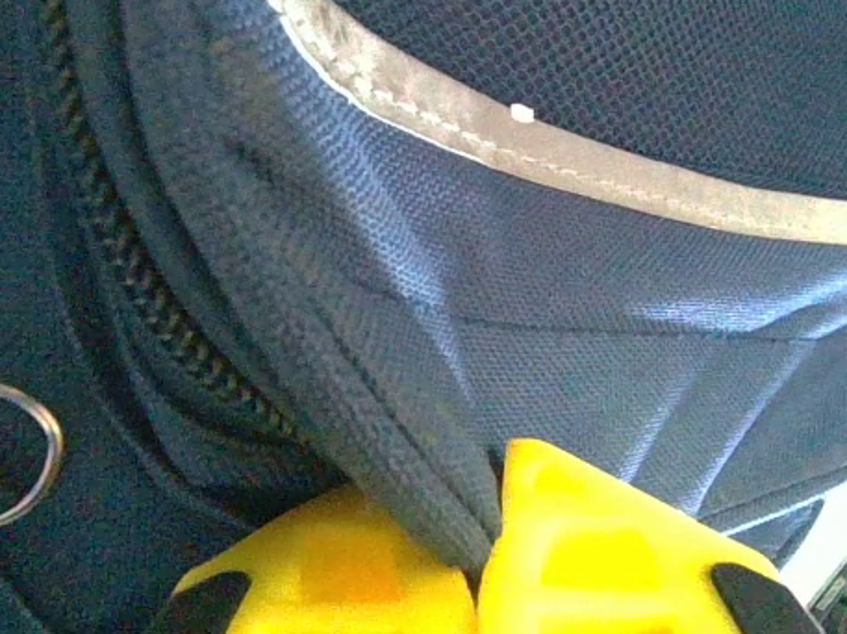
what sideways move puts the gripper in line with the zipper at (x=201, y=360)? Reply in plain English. To be in line with the zipper at (x=201, y=360), the fingertips should slide 2.7cm left.
